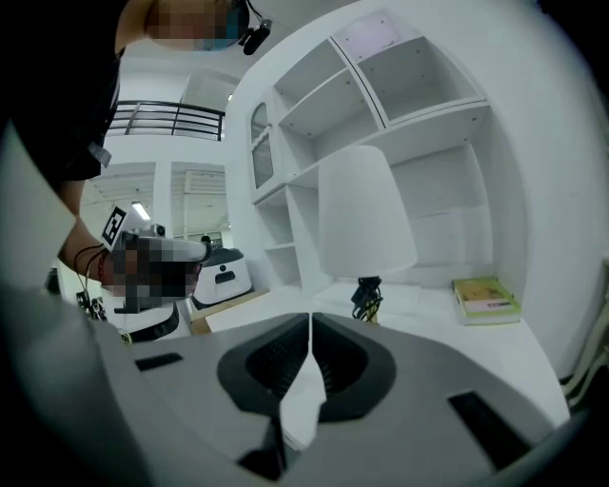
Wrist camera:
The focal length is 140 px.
**Question:** How far is pixel (303,278) from pixel (348,133)? (Unit: mm)
**Answer:** ~701 mm

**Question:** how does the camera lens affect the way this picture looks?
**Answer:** it's a wide fisheye-style view, so straight lines bend and the corners go dark.

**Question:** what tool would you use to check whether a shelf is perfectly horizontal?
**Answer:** a spirit level

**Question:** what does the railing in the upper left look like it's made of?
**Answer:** it looks like it's made of dark painted metal.

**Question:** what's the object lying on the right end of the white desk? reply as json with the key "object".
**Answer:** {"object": "book"}

**Question:** Could you tell me how far apart the point seen at (363,214) and pixel (395,249) really are? (Unit: mm)
**Answer:** About 56 mm apart.

